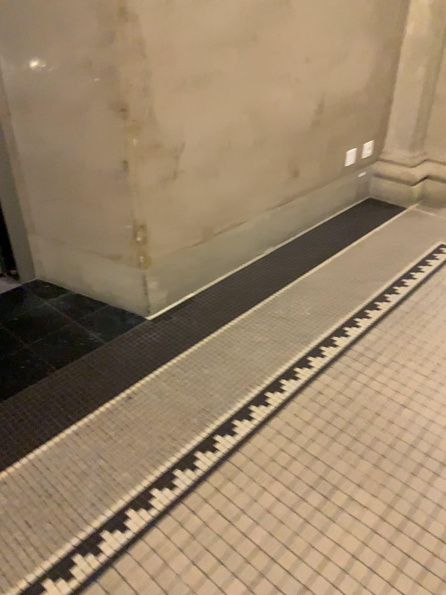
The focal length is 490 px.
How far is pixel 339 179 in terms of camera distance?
107 inches

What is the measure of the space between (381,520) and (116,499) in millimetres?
666

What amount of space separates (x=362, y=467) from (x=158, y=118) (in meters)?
1.24

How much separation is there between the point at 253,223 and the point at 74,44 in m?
1.07

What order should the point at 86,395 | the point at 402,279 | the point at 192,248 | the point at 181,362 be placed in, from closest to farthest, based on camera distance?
the point at 86,395 < the point at 181,362 < the point at 192,248 < the point at 402,279

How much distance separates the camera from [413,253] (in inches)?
93.5

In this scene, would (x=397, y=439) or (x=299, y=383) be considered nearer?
(x=397, y=439)

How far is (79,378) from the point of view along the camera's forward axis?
1.63m

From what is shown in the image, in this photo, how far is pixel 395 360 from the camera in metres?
1.73

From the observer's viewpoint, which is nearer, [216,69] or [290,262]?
[216,69]

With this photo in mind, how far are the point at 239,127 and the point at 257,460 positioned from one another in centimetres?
126

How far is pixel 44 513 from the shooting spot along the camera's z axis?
1.23 m

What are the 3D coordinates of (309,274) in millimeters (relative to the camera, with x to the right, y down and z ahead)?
(390, -75, 2211)

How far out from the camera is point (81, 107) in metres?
1.60

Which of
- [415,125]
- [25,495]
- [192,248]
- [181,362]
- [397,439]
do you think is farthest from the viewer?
[415,125]

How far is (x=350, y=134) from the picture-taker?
8.66 feet

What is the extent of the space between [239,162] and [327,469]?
48.8 inches

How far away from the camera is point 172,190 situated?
5.94ft

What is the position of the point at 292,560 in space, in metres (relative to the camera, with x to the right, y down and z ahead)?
(0.16, 0.62, 1.14)

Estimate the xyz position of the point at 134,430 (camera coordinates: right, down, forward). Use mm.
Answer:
(-259, 411, 1460)

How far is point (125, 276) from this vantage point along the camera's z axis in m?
1.89

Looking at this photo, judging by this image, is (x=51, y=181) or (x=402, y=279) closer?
(x=51, y=181)

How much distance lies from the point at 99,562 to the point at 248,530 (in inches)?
13.9
